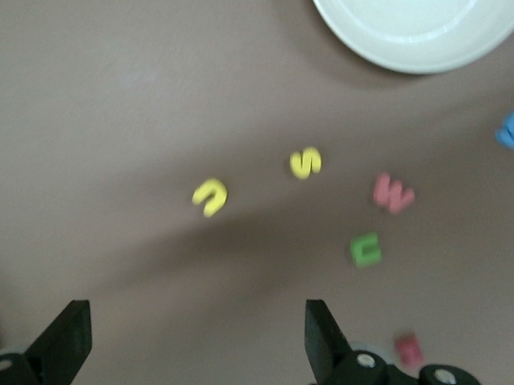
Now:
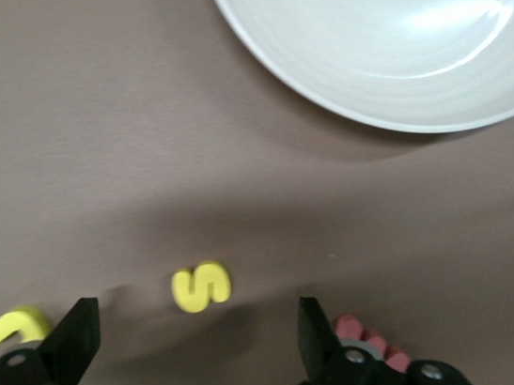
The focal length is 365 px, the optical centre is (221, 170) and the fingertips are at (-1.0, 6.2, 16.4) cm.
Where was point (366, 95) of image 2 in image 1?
[380, 42]
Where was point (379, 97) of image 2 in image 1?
[388, 43]
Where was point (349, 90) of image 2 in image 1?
[370, 38]
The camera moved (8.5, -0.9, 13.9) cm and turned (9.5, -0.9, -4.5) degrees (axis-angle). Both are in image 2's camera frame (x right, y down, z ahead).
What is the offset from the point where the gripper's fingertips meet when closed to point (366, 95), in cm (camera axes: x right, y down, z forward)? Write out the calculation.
Match in image 1: (380, 42)
Lens distortion: small
With the camera's turn undone = (380, 42) rotated by (-9.5, 0.9, 4.5) degrees = (387, 119)
Disparity in y = 119 - 95 = 24 px
Pixels from centre = 119 - 170 = -51 px
Depth = (focal length * move down - pixels from centre * move ahead) / disparity = (365 * (-0.9) - (-51) * 13.9) / 24 = (-328.5 - (-708.9)) / 24 = 380.4 / 24 = 15.8 cm
Right of the camera = (x - centre x) * depth / focal length = (366 - 221) * 15.8 / 365 = 6.3 cm
Down from the camera = (y - centre y) * depth / focal length = (95 - 170) * 15.8 / 365 = -3.2 cm
Offset = (right, down, depth) - fingertips = (6.3, -3.2, 15.8) - (-1.0, 6.2, 16.4) = (7.3, -9.4, -0.6) cm
Between the fingers? no
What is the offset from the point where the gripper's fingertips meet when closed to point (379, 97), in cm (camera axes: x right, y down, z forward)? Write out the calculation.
Match in image 1: (388, 43)
Lens distortion: too large to triangulate
Depth by eye: about 16.7 cm
Right of the camera = (x - centre x) * depth / focal length = (379 - 221) * 16.7 / 365 = 7.2 cm
Down from the camera = (y - centre y) * depth / focal length = (97 - 170) * 16.7 / 365 = -3.3 cm
Offset = (right, down, depth) - fingertips = (7.2, -3.3, 16.7) - (-1.0, 6.2, 16.4) = (8.2, -9.5, 0.3) cm
Between the fingers? no
